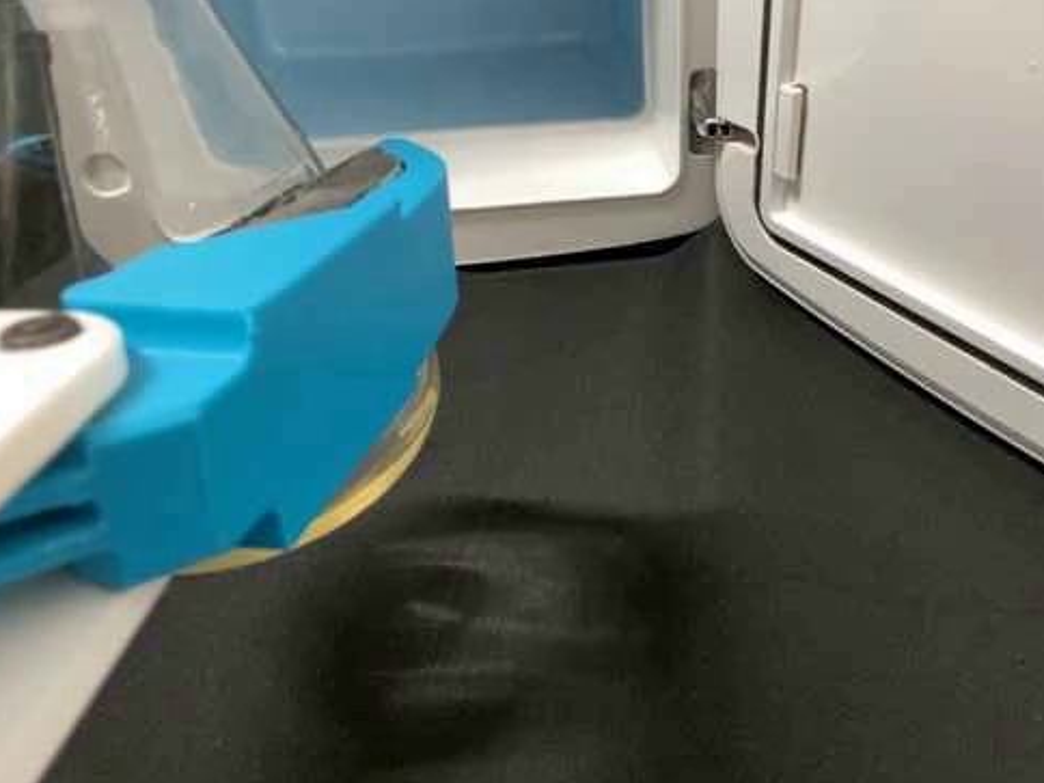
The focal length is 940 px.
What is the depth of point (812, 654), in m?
0.223
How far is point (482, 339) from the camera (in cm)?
34.6
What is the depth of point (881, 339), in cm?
30.6
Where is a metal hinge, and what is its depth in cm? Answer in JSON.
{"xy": [710, 132], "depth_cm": 35.8}
